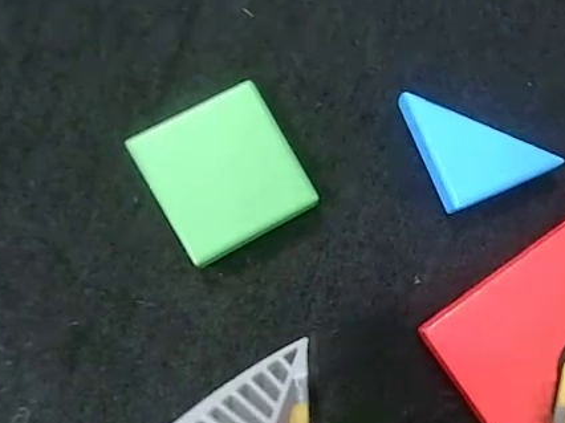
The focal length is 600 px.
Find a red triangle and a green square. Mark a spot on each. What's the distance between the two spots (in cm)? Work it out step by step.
Red triangle: at (527, 340), depth ≈ 15.5 cm
Green square: at (220, 171), depth ≈ 14.8 cm
Gap across the image ≈ 8.8 cm
Depth gap = 15.5 - 14.8 = 0.7 cm
Distance = √(gap across the image² + depth gap²) = √(8.8² + 0.7²) = 8.8 cm
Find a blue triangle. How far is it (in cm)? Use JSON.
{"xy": [479, 157], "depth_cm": 15.9}
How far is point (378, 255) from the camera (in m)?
0.162
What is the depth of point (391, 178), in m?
0.164
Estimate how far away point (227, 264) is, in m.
0.156
